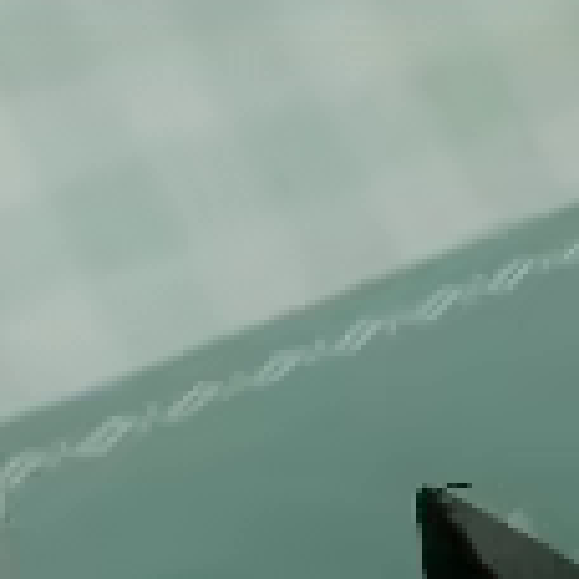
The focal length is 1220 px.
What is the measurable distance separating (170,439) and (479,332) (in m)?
0.128

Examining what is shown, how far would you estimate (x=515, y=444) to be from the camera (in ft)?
1.523

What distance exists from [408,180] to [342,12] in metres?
0.074

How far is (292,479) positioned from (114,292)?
0.307ft

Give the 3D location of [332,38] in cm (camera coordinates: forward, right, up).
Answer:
(49.1, 1.7, 10.0)

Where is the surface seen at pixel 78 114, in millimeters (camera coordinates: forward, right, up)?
(454, -78, 65)

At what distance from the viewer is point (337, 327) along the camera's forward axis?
1.503 ft

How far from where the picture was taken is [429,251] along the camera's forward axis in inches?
18.74

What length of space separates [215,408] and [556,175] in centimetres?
17.2

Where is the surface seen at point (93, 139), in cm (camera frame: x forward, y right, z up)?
(45.3, -7.3, 5.6)

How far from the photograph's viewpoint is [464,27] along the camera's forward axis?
50.9 cm

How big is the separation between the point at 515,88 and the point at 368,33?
0.065m

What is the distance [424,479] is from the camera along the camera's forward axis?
0.452 m

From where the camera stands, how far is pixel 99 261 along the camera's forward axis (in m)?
0.441

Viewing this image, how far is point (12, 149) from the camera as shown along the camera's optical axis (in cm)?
44.4

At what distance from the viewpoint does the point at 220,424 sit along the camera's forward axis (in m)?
0.438

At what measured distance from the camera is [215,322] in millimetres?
447

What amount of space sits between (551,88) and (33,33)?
8.29 inches
